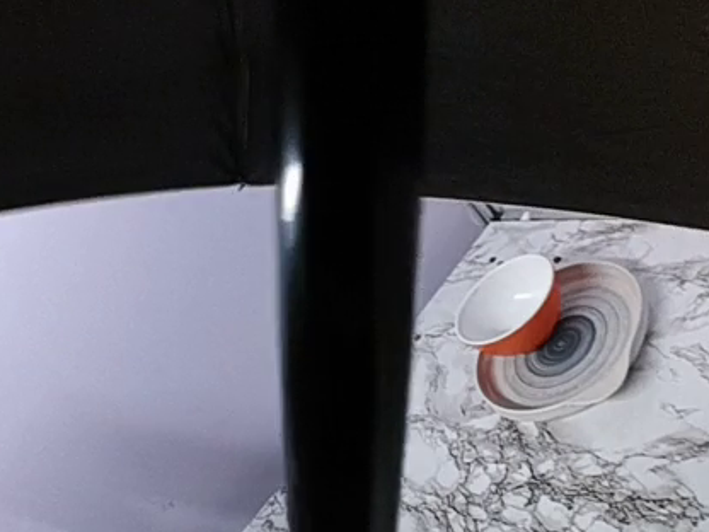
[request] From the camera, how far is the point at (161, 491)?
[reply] That's 72.1 cm.
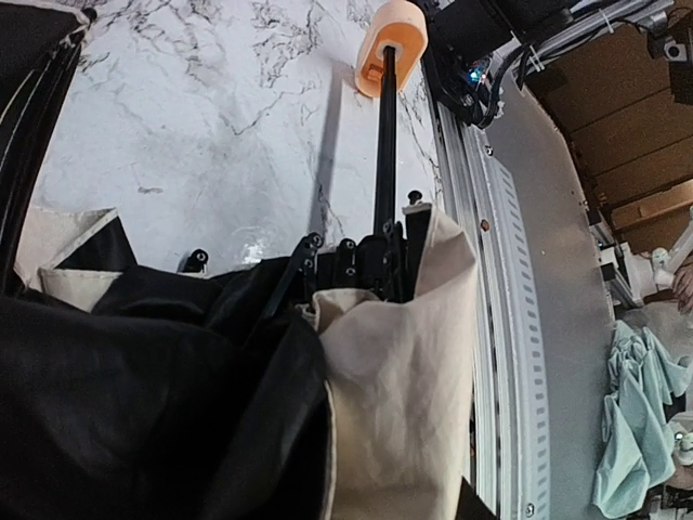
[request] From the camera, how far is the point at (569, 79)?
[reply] That's 206.7 cm.
